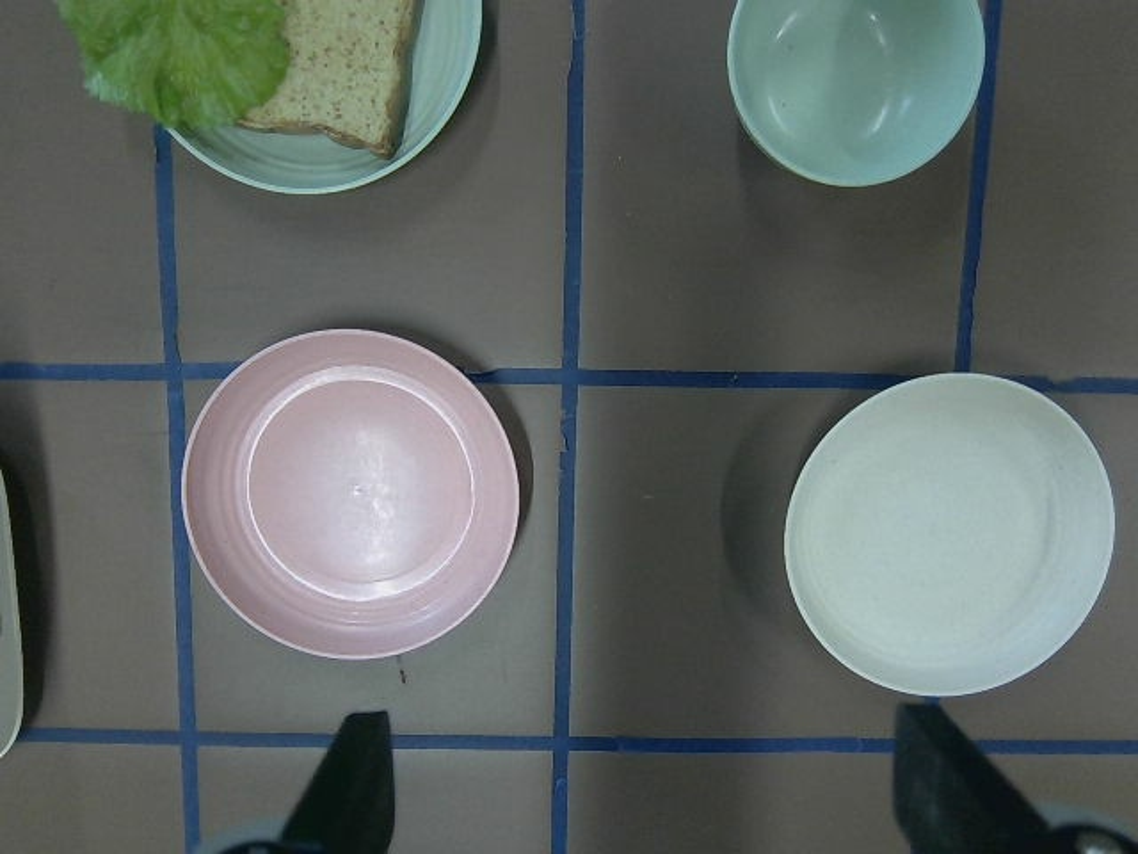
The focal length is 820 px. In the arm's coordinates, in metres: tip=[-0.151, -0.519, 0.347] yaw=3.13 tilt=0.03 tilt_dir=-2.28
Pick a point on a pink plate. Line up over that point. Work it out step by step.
Pink plate: at (349, 491)
Where the gripper would land: (586, 471)
Gap right in the image ≈ -0.148 m
Gap up in the image ≈ -0.009 m
Image right, in the arm's axes = (cos(yaw), sin(yaw)) = (cos(3.13), sin(3.13)) = (-1.000, 0.012)
Image up, in the arm's axes = (-sin(yaw), cos(yaw)) = (-0.012, -1.000)
Move = gap right · image right + gap up · image up = -0.148 · (-1.000, 0.012) + (-0.009) · (-0.012, -1.000) = (0.148, 0.007) m
Goal = tip + move = (-0.151, -0.519) + (0.148, 0.007) = (-0.003, -0.512) m
Distance to move = √(0.148² + 0.007²) = 0.148 m
Lined up already (within 0.02 m)? 0.148 ≥ 0.02, so no
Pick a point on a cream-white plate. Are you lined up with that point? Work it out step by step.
Cream-white plate: at (948, 534)
Where the gripper would land: (586, 471)
Gap right in the image ≈ 0.226 m
Gap up in the image ≈ -0.043 m
Image right, in the arm's axes = (cos(yaw), sin(yaw)) = (cos(3.13), sin(3.13)) = (-1.000, 0.012)
Image up, in the arm's axes = (-sin(yaw), cos(yaw)) = (-0.012, -1.000)
Move = gap right · image right + gap up · image up = 0.226 · (-1.000, 0.012) + (-0.043) · (-0.012, -1.000) = (-0.225, 0.046) m
Goal = tip + move = (-0.151, -0.519) + (-0.225, 0.046) = (-0.376, -0.473) m
Distance to move = √((-0.225)² + 0.046²) = 0.230 m
Lined up (within 0.02 m)? 0.230 ≥ 0.02, so no
